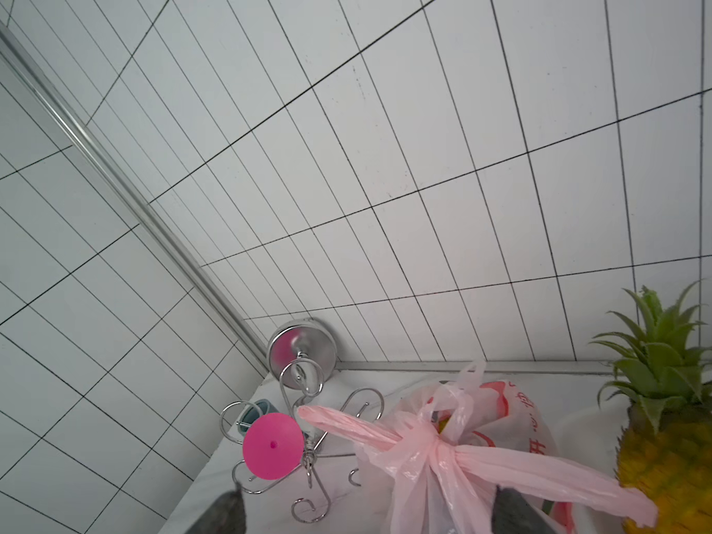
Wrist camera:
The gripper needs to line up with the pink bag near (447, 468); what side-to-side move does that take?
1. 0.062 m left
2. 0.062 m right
2

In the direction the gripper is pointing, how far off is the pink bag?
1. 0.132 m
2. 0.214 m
1

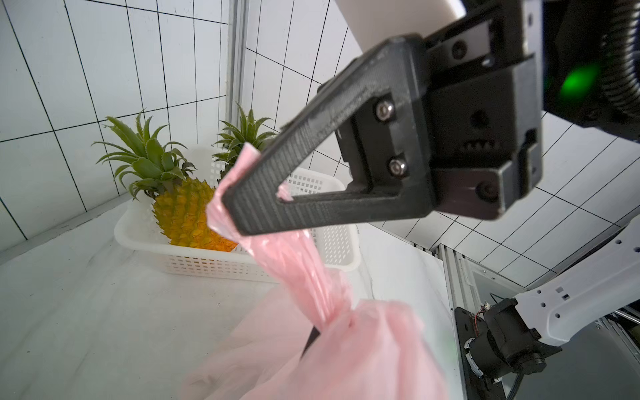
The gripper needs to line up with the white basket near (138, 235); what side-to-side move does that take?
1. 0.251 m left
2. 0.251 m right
1

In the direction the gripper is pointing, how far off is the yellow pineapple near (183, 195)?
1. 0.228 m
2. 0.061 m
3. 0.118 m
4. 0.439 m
1

